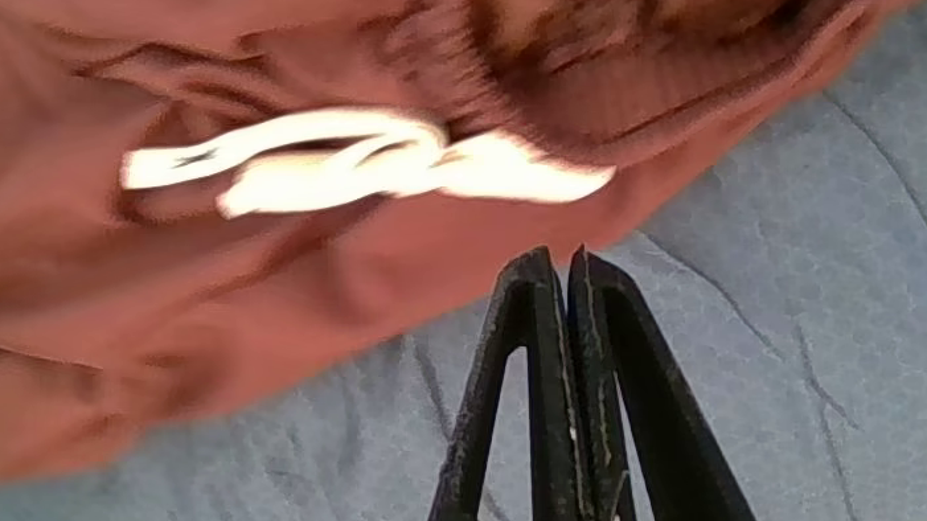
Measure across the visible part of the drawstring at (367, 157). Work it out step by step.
True span ≈ 2.7 cm
Endpoints: (365, 107), (369, 196)
Span in pixels = √((369 − 365)² + (196 − 107)²) = 89 px
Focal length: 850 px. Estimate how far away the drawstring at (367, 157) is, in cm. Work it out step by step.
Depth = focal length × true span ÷ span in pixels = 850 × 2.7 ÷ 89 = 25.8 cm
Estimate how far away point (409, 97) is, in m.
0.251
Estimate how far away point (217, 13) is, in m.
0.243
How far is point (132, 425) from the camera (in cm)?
33.7
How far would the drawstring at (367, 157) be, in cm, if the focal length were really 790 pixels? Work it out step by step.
Depth = focal length × true span ÷ span in pixels = 790 × 2.7 ÷ 89 = 24.0 cm
